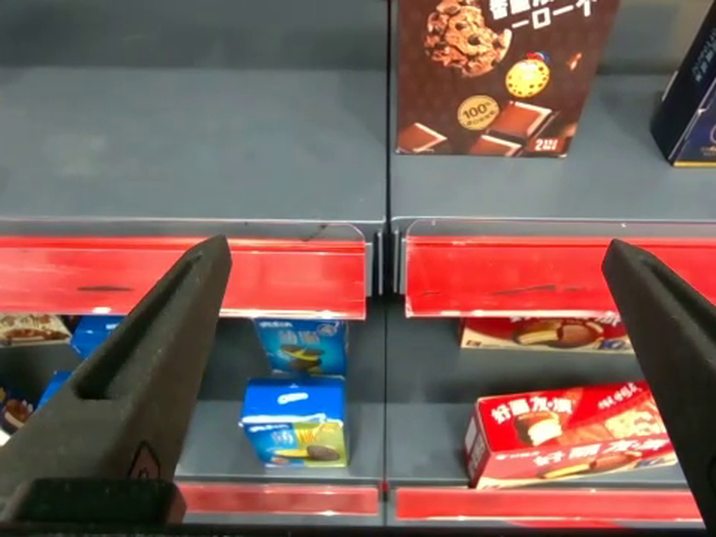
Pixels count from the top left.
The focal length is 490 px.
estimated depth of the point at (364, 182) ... 0.253 m
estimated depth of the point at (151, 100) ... 0.306 m
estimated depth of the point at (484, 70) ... 0.225 m
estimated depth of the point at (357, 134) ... 0.277 m
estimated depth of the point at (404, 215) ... 0.237 m
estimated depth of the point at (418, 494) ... 0.562 m
